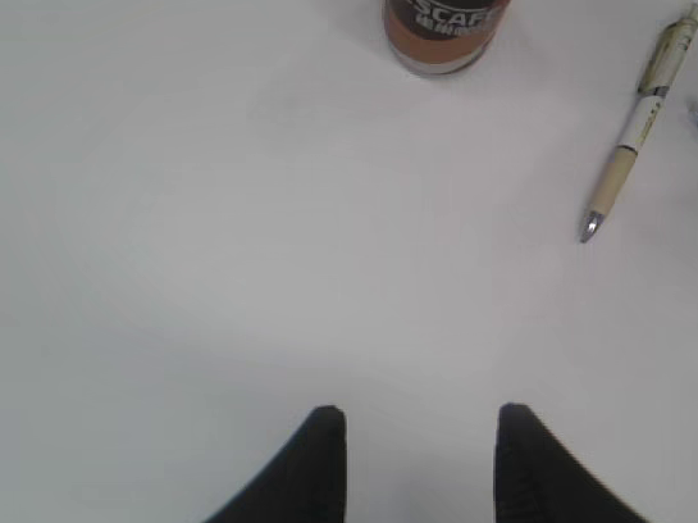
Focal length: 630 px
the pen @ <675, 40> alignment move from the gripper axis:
Right by 13.8 cm, up by 7.3 cm.
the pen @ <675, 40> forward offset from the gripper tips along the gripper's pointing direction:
26.4 cm.
